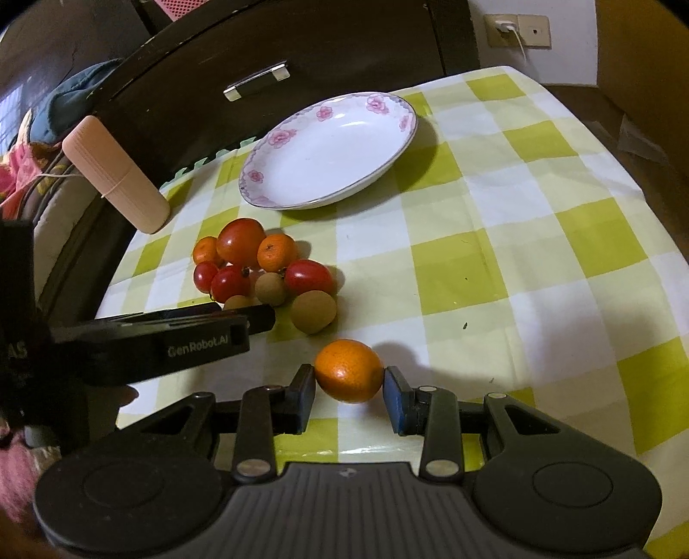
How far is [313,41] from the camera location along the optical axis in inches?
11.30

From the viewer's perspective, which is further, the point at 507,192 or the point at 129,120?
the point at 129,120

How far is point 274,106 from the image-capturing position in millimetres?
367

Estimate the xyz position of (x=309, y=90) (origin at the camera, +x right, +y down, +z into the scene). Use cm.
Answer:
(-4.8, -26.7, 34.7)

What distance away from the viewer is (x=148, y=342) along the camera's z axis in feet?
0.36

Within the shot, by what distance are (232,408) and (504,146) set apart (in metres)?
0.28

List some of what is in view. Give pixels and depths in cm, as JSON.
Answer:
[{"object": "separate orange", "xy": [349, 370], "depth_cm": 13.4}, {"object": "checked cloth", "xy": [538, 258], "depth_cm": 18.1}]

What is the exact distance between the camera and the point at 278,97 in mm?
355

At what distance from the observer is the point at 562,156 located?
0.21 meters

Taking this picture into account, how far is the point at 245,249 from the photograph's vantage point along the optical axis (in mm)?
245

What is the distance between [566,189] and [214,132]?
1.463ft

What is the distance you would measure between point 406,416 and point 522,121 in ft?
0.97

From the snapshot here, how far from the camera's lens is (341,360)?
13.6 centimetres

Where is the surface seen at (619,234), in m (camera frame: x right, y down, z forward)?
(0.189, -0.045, 0.159)

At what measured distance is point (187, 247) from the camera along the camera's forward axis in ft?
1.07

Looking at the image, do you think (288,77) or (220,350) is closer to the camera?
(220,350)

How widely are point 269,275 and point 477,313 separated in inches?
5.77

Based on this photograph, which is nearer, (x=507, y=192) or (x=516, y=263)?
(x=516, y=263)
